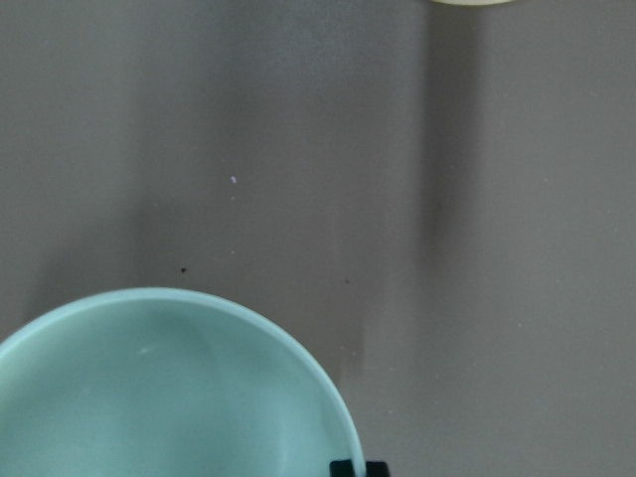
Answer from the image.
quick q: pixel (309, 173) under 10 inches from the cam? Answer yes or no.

Yes.

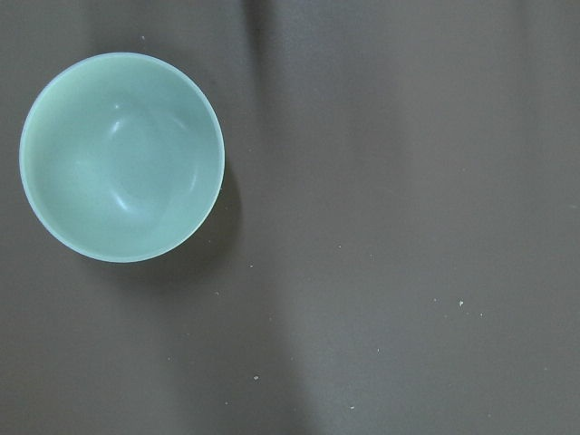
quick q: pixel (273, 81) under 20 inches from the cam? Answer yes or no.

Yes.

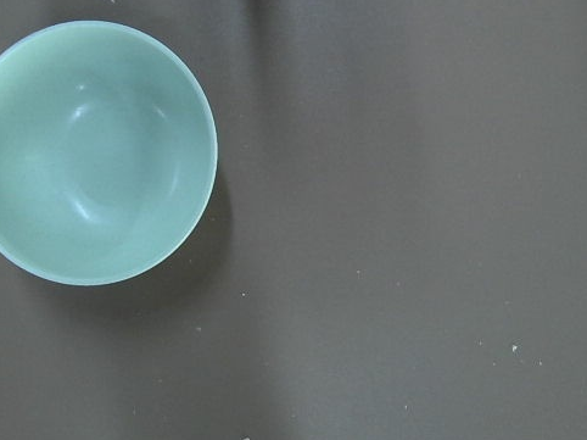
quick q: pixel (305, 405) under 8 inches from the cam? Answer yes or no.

No.

